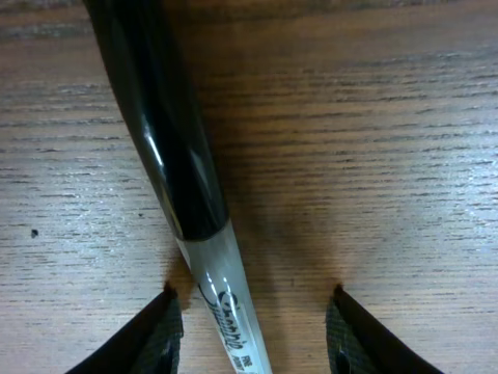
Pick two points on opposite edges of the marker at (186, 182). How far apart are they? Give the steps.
Physical size ≈ 1.2 cm
Edges: (156, 194), (216, 172)
Size in pixels = sqrt((216 - 156)^2 + (194 - 172)^2) = 64 px
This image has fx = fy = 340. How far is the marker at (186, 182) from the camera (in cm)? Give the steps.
Distance from the camera = focal length * physical size / size in pixels = 340 * 1.2 / 64 = 6.4 cm
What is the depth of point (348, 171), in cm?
7.3
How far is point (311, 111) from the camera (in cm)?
6.6
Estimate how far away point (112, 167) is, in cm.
7.4
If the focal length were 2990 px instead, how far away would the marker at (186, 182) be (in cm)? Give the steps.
Distance from the camera = focal length * physical size / size in pixels = 2990 * 1.2 / 64 = 56.1 cm
